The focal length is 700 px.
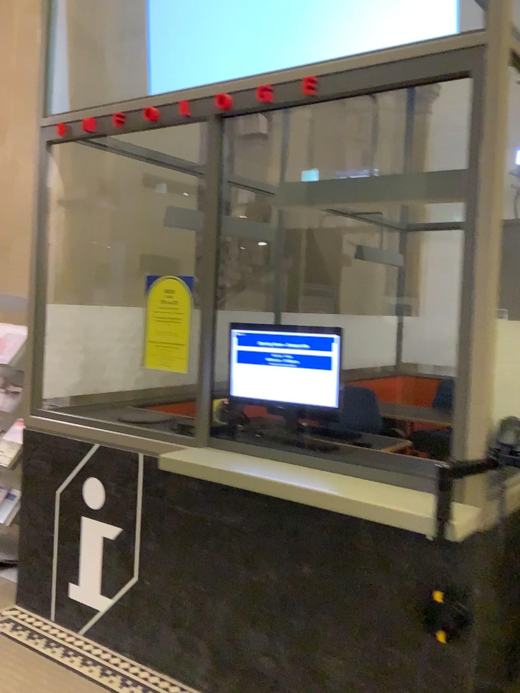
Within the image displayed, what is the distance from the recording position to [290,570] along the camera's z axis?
266 centimetres

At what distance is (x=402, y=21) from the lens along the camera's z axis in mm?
2800

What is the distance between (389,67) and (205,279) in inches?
43.6

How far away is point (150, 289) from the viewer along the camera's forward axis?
314 cm

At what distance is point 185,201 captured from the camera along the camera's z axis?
4.51m

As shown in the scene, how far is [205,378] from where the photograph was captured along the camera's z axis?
297 cm

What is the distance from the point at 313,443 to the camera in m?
2.91

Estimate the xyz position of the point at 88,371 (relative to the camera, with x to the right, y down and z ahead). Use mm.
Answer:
(-979, 140, 4002)

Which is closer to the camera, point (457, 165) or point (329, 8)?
point (457, 165)

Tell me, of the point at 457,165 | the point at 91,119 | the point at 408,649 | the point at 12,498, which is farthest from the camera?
the point at 12,498

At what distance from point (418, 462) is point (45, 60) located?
9.04 feet

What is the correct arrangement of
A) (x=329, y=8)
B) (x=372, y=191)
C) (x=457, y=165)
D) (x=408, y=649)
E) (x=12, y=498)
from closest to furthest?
(x=408, y=649)
(x=457, y=165)
(x=372, y=191)
(x=329, y=8)
(x=12, y=498)

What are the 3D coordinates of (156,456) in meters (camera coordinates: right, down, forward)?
(-0.42, 0.45, 2.87)

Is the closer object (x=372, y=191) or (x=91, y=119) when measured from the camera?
(x=372, y=191)

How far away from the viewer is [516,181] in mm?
2763

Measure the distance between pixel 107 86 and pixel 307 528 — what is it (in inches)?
129

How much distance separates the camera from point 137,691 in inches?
115

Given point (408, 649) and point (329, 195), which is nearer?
point (408, 649)

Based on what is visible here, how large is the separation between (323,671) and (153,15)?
3229 mm

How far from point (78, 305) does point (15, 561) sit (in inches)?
54.8

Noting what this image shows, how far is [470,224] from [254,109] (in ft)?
3.51

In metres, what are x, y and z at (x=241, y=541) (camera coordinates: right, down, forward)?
(-0.07, 0.77, 2.80)

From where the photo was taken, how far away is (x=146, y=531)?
314 centimetres
